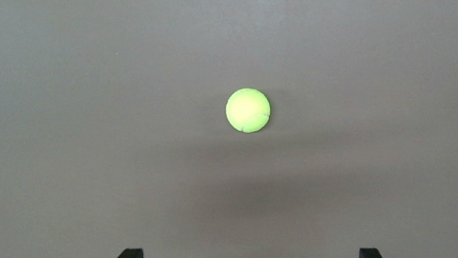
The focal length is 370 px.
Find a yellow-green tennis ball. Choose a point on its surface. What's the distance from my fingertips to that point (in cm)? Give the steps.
Where the fingertips would meet: at (252, 254), depth ~ 16.4 cm
Yellow-green tennis ball: at (248, 107), depth ~ 53.4 cm
Forward = object depth - fingertip depth = 53.4 - 16.4 = 37.0 cm
Right of the fingertips ~ -2.9 cm
Down from the fingertips ~ -7.4 cm
Total distance = sqrt(forward**2 + right**2 + down**2) = sqrt(37.0**2 + (-2.9)**2 + (-7.4)**2) = 37.8 cm
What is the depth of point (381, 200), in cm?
60.6
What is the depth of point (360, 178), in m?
0.600
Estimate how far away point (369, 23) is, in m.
0.561
